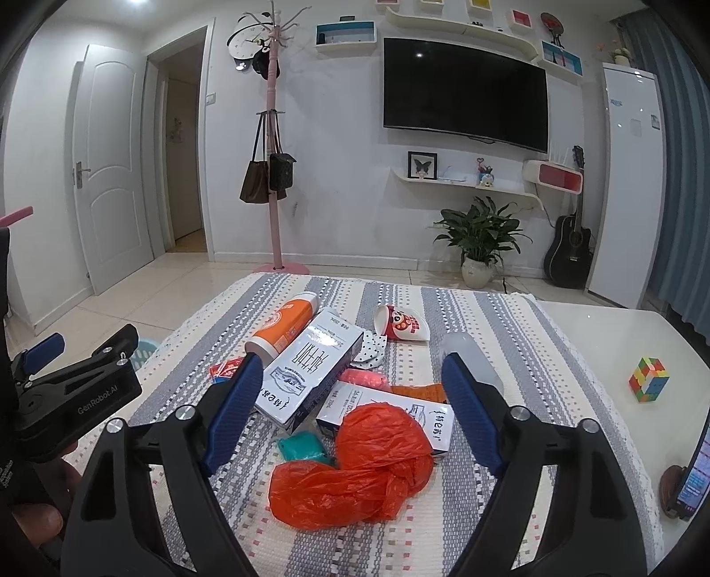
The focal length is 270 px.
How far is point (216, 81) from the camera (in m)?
1.338
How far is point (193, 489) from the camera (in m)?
0.044
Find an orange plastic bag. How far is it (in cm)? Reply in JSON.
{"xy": [355, 465], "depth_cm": 17.5}
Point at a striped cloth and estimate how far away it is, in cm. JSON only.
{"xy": [510, 337], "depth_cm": 41.3}
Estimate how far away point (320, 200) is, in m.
1.666
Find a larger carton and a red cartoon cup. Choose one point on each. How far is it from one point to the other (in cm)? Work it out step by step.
Larger carton: at (310, 363), depth ≈ 25.3 cm
Red cartoon cup: at (401, 323), depth ≈ 39.7 cm
Offset across the image ≈ 11.3 cm
Depth offset = 39.7 − 25.3 = 14.4 cm
Straight-line distance = √(offset across the image² + depth offset²) = √(11.3² + 14.4²) = 18.3 cm
